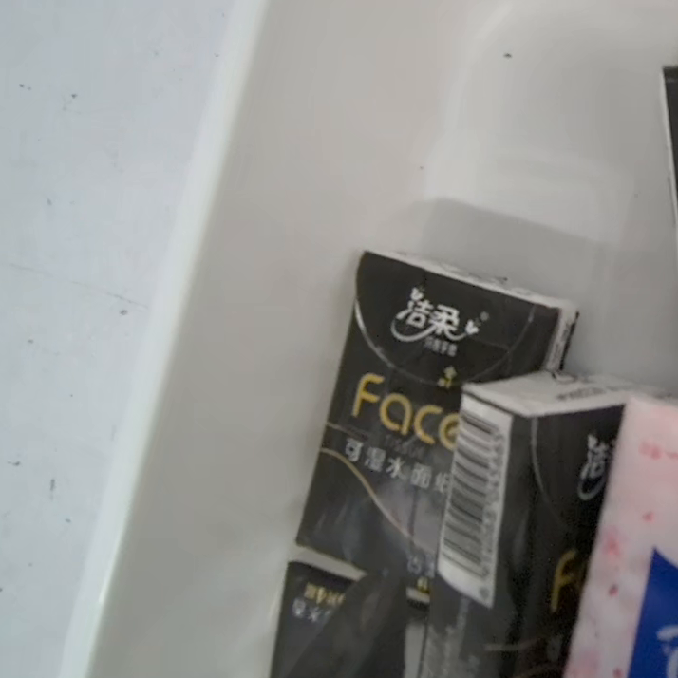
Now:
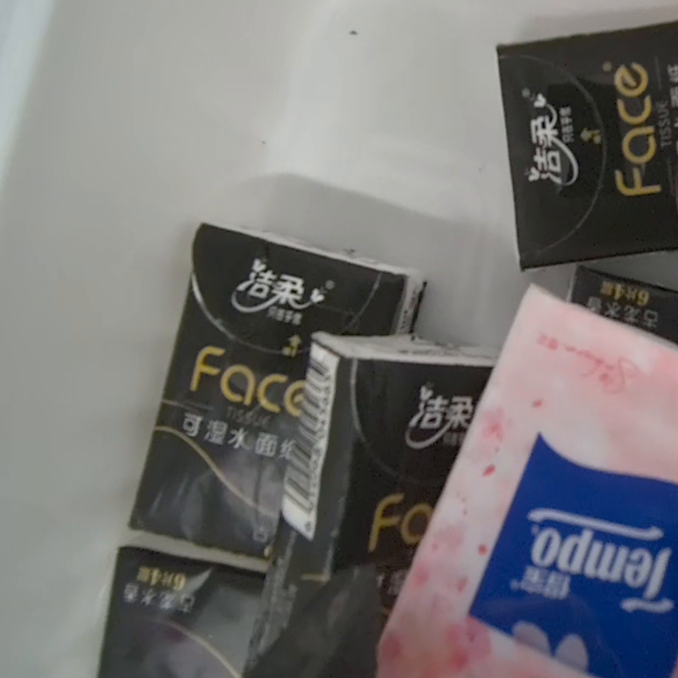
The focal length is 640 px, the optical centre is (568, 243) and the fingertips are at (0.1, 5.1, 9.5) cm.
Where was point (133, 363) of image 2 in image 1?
[301, 385]
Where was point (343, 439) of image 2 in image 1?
[519, 498]
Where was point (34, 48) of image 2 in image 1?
[235, 88]
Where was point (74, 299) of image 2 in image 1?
[255, 326]
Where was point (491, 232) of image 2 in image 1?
[655, 258]
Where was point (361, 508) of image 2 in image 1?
[543, 568]
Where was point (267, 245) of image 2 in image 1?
[424, 274]
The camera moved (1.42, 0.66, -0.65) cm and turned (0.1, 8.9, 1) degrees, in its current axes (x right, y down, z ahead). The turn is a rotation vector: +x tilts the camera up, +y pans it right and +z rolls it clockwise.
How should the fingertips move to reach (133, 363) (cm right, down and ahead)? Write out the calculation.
Same point in image 1: (301, 385)
Lens distortion: small
With the camera's turn undone = (301, 385) rotated by (-0.1, -8.9, -1) degrees = (178, 404)
Shift in x = 178 - 133 = 45 px
Pixels from centre = 178 - 568 = -390 px
Depth = (focal length × move right - pixels from centre × move ahead) / shift = (640 × 1.42 - (-390) × (-0.65)) / 45 = (908.8 - 253.5) / 45 = 655.3 / 45 = 14.6 cm
Right of the camera = (x - centre x) × depth / focal length = (133 - 568) × 14.6 / 640 = -9.9 cm
Down from the camera = (y - centre y) × depth / focal length = (363 - 243) × 14.6 / 640 = 2.7 cm
From the fingertips = (right, down, depth) - fingertips = (-9.9, 2.7, 14.6) - (0.1, 5.1, 9.5) = (-10.0, -2.4, 5.1) cm
Would closing now pinch that exact spot? no
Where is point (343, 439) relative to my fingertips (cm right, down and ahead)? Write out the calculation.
Same point in image 1: (519, 498)
Lens distortion: small
With the camera's turn undone = (519, 498) rotated by (-0.1, -8.9, -1) degrees = (422, 507)
Shift in x = 422 - 343 = 79 px
Pixels from centre = 422 - 568 = -146 px
Depth = (focal length × move right - pixels from centre × move ahead) / shift = (640 × 1.42 - (-146) × (-0.65)) / 79 = (908.8 - 94.9) / 79 = 813.9 / 79 = 10.3 cm
Right of the camera ≈ -3.6 cm
Down from the camera ≈ 2.9 cm
From the fingertips = (right, down, depth) - fingertips = (-3.6, 2.9, 10.3) - (0.1, 5.1, 9.5) = (-3.7, -2.2, 0.8) cm
Would closing now pinch that exact spot? no
